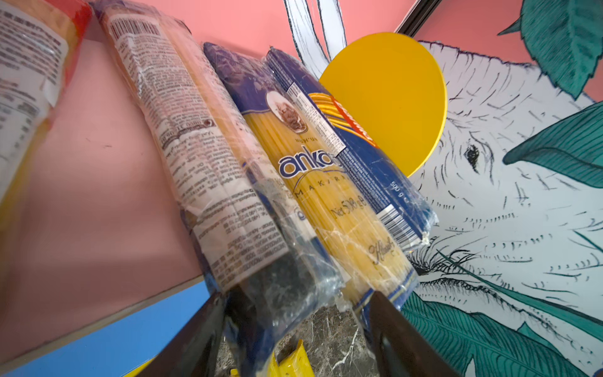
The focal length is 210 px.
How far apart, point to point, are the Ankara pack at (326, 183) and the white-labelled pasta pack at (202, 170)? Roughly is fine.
9 cm
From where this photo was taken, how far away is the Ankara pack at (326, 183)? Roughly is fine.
16 cm
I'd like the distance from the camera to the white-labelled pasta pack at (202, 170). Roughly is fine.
11 cm
